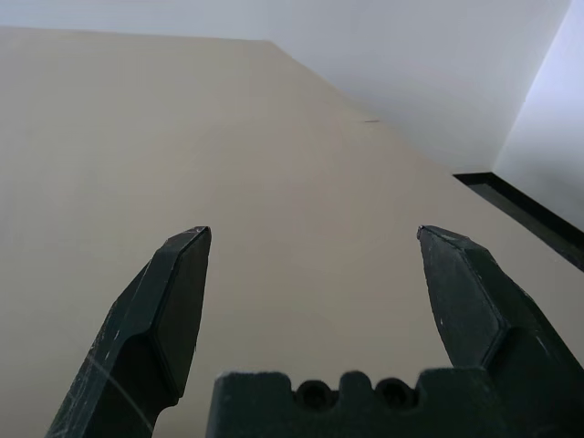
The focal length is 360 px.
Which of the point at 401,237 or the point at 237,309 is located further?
the point at 401,237

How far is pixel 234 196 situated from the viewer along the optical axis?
0.299m

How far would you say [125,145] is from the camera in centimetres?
36.3

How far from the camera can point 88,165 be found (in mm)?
322

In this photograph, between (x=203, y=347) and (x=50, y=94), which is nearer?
(x=203, y=347)

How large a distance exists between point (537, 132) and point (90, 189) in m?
1.692

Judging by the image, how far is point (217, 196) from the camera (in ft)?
0.975

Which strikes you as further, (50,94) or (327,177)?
(50,94)

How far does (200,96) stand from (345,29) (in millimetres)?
755

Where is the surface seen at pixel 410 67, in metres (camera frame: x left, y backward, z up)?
(-0.419, -1.214, 0.514)

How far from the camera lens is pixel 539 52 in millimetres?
1313

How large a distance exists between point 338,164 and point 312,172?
3.5 cm

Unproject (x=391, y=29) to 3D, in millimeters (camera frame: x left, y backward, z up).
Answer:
(-330, -1119, 595)

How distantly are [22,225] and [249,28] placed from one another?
3.089 ft

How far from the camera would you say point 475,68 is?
128.5 cm

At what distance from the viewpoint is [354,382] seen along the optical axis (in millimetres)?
61

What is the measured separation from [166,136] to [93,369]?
0.355m

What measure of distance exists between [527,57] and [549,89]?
0.171 m

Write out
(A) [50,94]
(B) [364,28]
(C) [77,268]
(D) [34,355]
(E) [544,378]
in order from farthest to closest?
(B) [364,28] > (A) [50,94] > (C) [77,268] > (D) [34,355] > (E) [544,378]

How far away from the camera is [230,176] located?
32.6cm

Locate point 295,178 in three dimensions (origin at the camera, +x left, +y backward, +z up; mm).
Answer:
(-8, -335, 38)

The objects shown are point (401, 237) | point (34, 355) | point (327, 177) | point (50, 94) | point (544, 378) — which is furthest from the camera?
point (50, 94)

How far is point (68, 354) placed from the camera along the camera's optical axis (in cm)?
17.0
